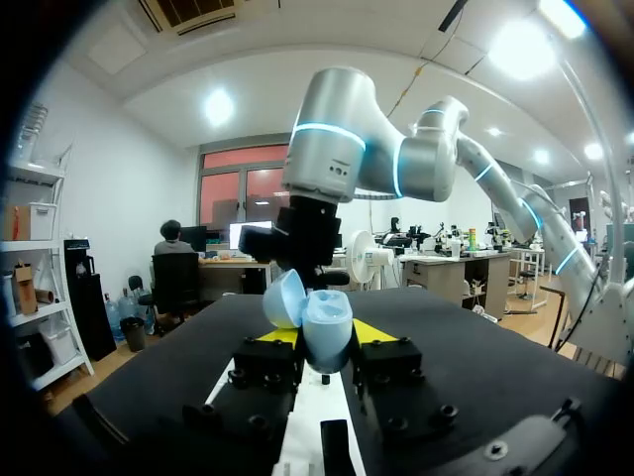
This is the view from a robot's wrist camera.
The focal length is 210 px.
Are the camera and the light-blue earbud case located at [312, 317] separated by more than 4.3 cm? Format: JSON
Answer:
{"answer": true}
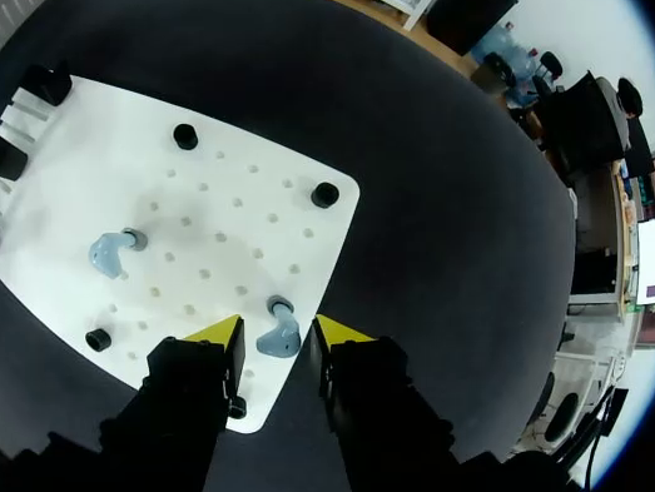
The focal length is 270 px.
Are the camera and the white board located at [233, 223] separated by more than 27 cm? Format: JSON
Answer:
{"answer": false}
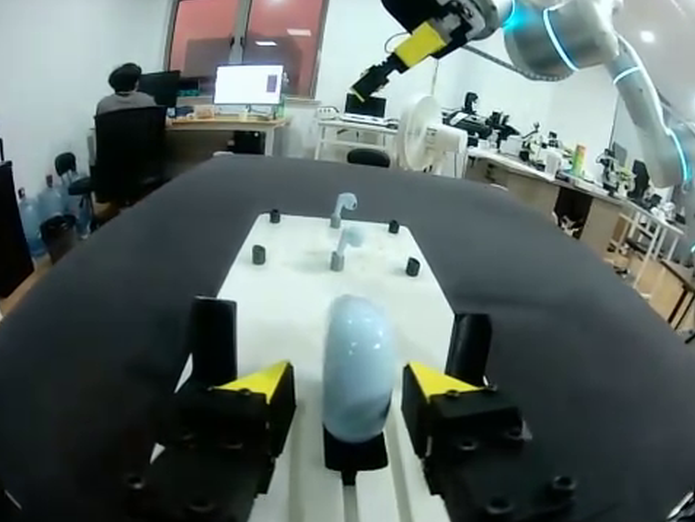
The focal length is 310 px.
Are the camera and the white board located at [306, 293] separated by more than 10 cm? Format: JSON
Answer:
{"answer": true}
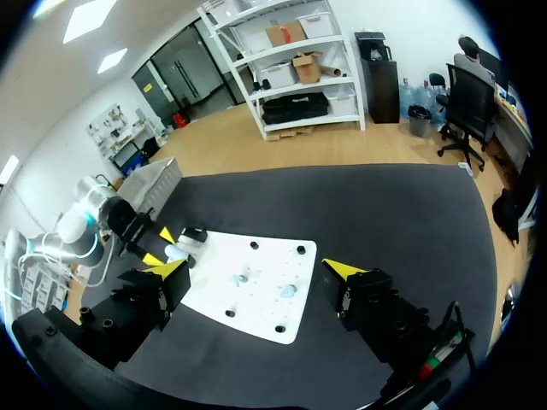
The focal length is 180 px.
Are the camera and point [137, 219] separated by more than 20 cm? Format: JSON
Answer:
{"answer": true}
